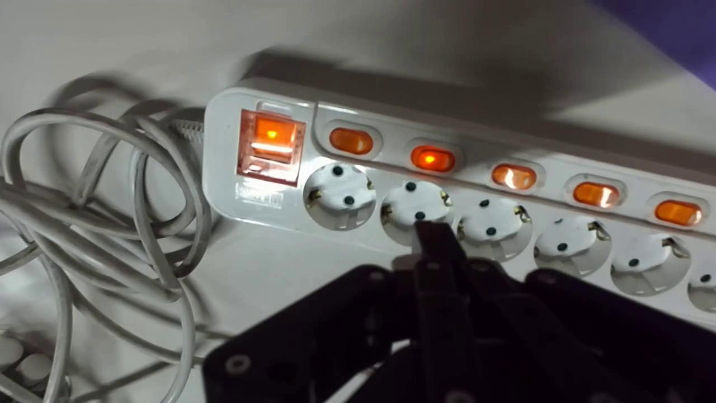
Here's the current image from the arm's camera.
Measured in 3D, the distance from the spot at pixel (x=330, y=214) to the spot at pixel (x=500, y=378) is 6 inches.
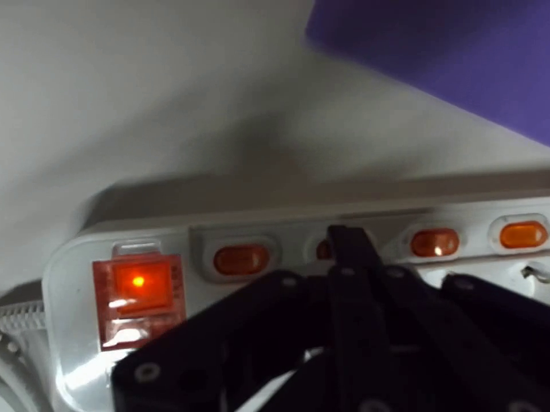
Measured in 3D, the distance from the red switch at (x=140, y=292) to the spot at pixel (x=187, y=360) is 3 inches.
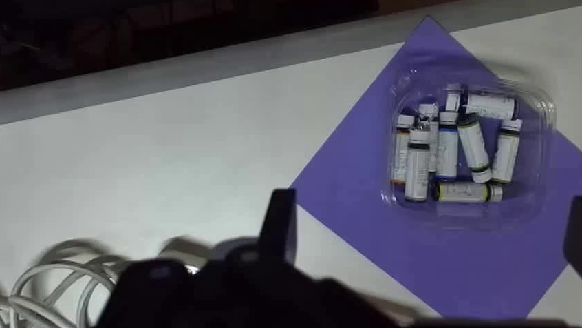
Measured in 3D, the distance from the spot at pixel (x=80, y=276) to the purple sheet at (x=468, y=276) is 17 inches.
